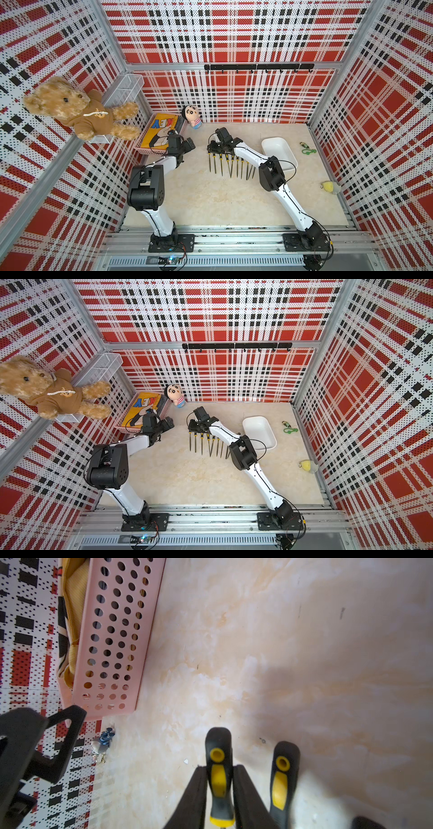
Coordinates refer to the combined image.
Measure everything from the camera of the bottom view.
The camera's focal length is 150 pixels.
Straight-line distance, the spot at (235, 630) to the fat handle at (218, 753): 10.6cm.
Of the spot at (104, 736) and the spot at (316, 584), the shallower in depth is the spot at (316, 584).
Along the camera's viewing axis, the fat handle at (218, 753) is 8.2cm out.
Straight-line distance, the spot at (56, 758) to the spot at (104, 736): 16.6cm.
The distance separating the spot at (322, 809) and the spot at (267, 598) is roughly 14.6cm.
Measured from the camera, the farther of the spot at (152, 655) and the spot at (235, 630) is the spot at (152, 655).
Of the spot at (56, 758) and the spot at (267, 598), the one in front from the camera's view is the spot at (267, 598).
